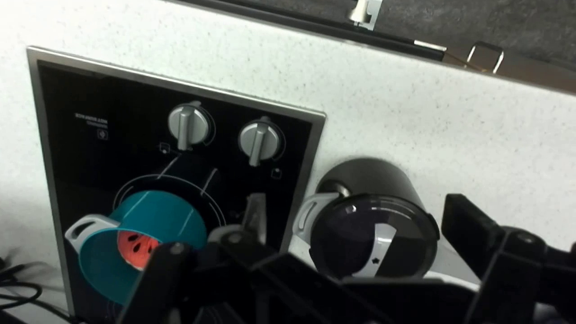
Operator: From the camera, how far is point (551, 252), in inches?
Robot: 4.5 in
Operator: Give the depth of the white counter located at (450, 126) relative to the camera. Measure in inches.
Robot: 12.9 in
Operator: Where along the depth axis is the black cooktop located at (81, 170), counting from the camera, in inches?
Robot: 15.1 in
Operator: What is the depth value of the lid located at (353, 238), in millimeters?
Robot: 289 mm
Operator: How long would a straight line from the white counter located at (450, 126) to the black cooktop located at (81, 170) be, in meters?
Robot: 0.408 m
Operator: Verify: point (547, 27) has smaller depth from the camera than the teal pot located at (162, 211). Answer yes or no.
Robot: no
